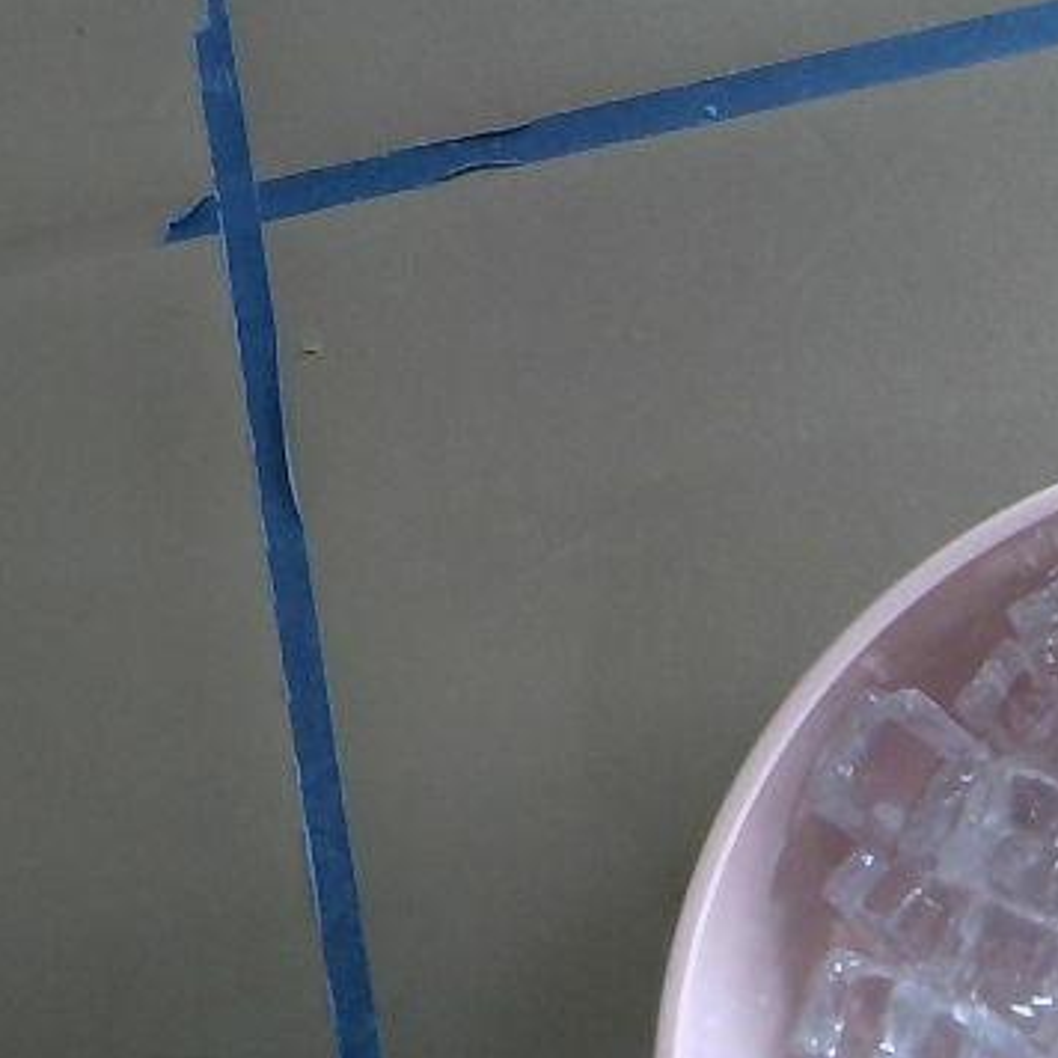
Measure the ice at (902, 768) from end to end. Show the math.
Actual span ~ 2.9 cm
Opposite edges: (852, 838), (943, 713)
Apparent span = sqrt((943 - 852)**2 + (838 - 713)**2) = 155 px
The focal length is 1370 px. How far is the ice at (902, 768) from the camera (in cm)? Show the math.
Depth = focal length * actual span / apparent span = 1370 * 2.9 / 155 = 25.6 cm
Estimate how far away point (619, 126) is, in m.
0.318
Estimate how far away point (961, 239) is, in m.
0.303
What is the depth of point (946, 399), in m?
0.300
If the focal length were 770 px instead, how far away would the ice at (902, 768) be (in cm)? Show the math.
Depth = focal length * actual span / apparent span = 770 * 2.9 / 155 = 14.4 cm
